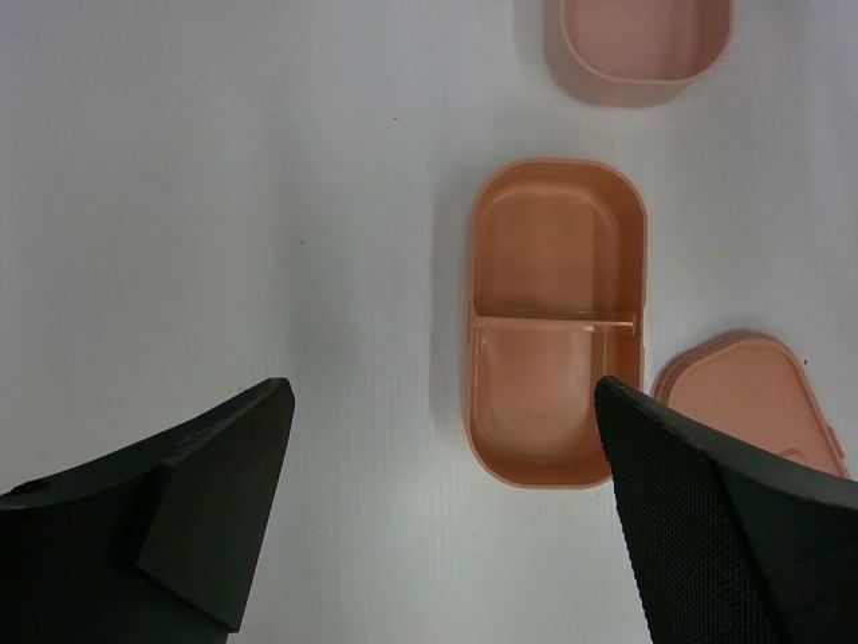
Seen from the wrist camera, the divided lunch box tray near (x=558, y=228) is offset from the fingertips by 8 cm to the right.
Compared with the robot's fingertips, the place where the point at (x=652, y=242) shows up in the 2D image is higher.
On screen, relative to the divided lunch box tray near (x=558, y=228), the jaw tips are lower.
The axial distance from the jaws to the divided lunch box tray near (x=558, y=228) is 18 cm.
